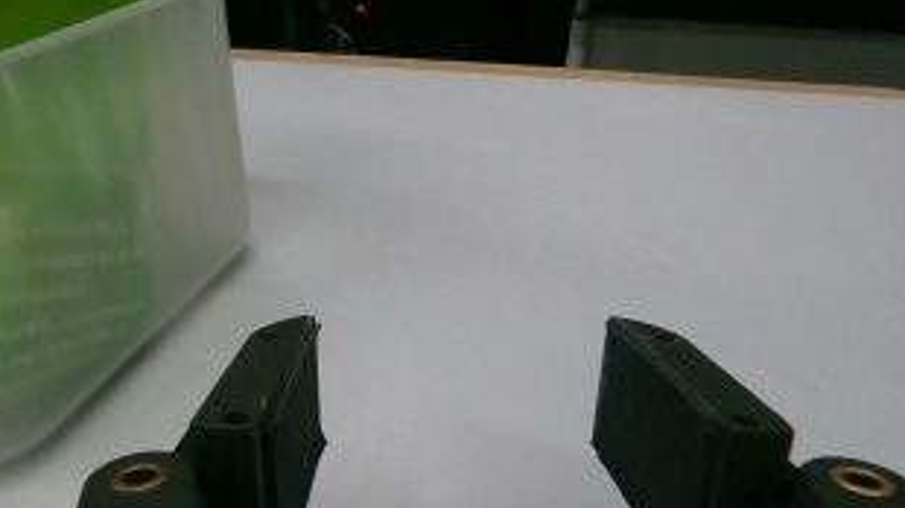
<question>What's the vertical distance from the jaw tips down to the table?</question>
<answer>About 4.7cm.</answer>
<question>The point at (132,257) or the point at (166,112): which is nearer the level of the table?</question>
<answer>The point at (132,257).</answer>
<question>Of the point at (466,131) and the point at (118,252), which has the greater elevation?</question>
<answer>The point at (118,252).</answer>
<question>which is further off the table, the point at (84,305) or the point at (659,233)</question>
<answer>The point at (84,305).</answer>
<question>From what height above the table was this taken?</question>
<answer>About 12.6cm.</answer>
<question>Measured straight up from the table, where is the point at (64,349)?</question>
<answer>About 2.4cm.</answer>
